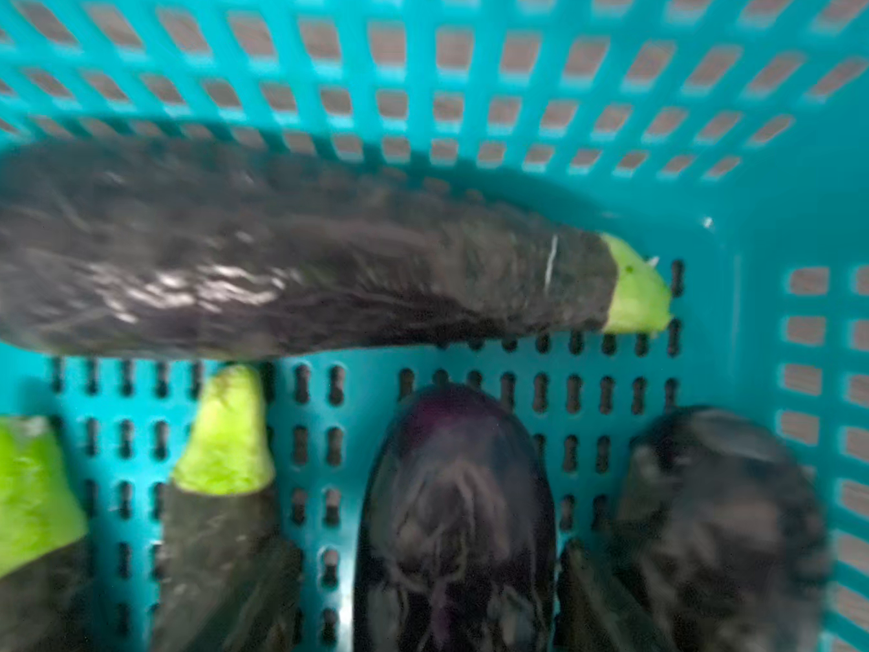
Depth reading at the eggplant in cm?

7.6 centimeters

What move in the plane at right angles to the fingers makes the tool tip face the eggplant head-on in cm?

Right: 0.1 centimeters, up: 2.0 centimeters

